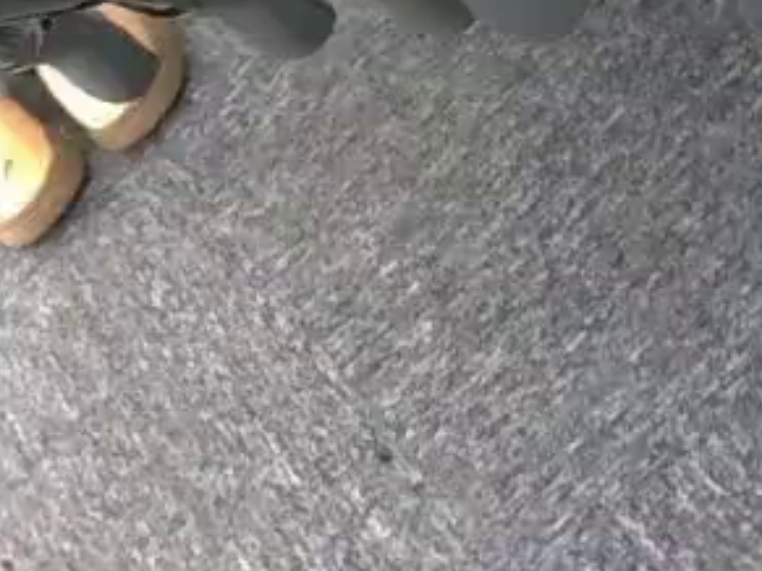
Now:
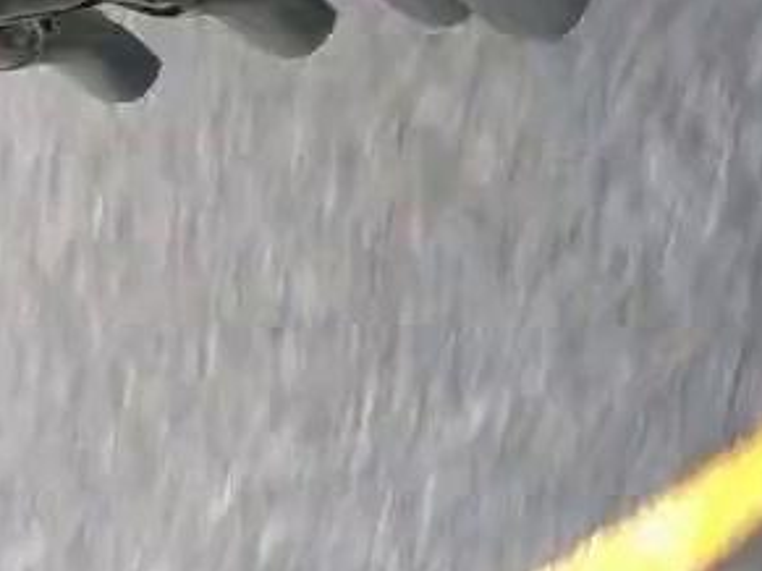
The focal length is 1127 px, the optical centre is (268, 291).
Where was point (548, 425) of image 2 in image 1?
out of view
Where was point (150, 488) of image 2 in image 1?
out of view
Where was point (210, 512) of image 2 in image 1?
out of view
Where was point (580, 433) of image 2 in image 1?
out of view
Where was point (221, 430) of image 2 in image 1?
out of view
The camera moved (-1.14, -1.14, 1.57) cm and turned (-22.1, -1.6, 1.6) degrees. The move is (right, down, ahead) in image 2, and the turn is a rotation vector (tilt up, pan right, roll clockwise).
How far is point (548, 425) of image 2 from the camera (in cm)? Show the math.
Match in image 1: out of view, so can't triangulate
Estimated depth: about 52.6 cm
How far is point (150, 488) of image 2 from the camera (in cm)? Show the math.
Match in image 1: out of view, so can't triangulate
Estimated depth: about 62.7 cm
